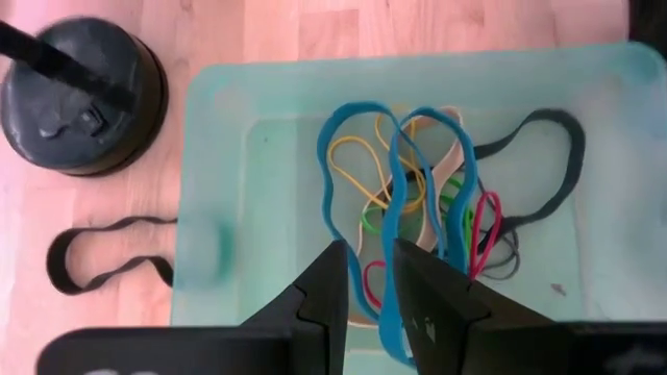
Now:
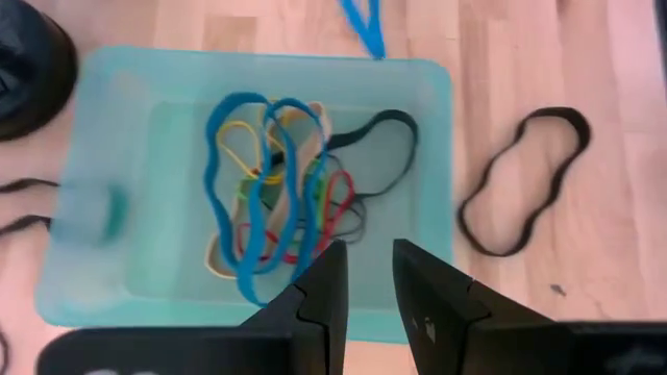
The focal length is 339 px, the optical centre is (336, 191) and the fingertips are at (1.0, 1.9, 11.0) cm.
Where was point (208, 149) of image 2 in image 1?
[322, 171]
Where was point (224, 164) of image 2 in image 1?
[337, 187]
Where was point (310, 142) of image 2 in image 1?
[449, 158]
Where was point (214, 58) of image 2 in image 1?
[318, 68]
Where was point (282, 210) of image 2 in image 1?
[424, 244]
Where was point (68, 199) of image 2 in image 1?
[184, 234]
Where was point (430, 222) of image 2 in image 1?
[605, 249]
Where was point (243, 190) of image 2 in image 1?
[369, 219]
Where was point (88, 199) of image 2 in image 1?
[200, 234]
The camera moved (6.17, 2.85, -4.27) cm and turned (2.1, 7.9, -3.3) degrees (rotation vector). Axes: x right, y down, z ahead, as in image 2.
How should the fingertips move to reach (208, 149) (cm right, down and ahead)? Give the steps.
Same point in image 1: (322, 171)
Lens distortion: small
With the camera's turn undone = (322, 171) rotated by (-2.1, -7.9, 3.3) degrees = (276, 181)
Parallax in x = 276 - 208 = 68 px
Pixels from centre = 276 - 336 = -60 px
Depth = (focal length · move right - pixels from centre · move ahead) / parallax = (339 · 6.17 - (-60) · (-4.27)) / 68 = (2091.63 - 256.2) / 68 = 1835.43 / 68 = 27.0 cm
Right of the camera = (x - centre x) · depth / focal length = (208 - 336) · 27.0 / 339 = -10.2 cm
Down from the camera = (y - centre y) · depth / focal length = (149 - 191) · 27.0 / 339 = -3.3 cm
Offset = (right, down, depth) - fingertips = (-10.2, -3.3, 27.0) - (1.0, 1.9, 11.0) = (-11.2, -5.2, 16.0) cm
Between the fingers? no
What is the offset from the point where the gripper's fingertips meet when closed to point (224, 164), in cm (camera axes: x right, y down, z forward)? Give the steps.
Same point in image 1: (337, 187)
Lens distortion: small
With the camera's turn undone = (337, 187) rotated by (-2.1, -7.9, 3.3) degrees = (290, 198)
Parallax in x = 290 - 224 = 66 px
Pixels from centre = 290 - 336 = -46 px
Depth = (focal length · move right - pixels from centre · move ahead) / parallax = (339 · 6.17 - (-46) · (-4.27)) / 66 = (2091.63 - 196.42) / 66 = 1895.21 / 66 = 28.7 cm
Right of the camera = (x - centre x) · depth / focal length = (224 - 336) · 28.7 / 339 = -9.5 cm
Down from the camera = (y - centre y) · depth / focal length = (164 - 191) · 28.7 / 339 = -2.3 cm
Offset = (right, down, depth) - fingertips = (-9.5, -2.3, 28.7) - (1.0, 1.9, 11.0) = (-10.5, -4.2, 17.7) cm
Between the fingers? no
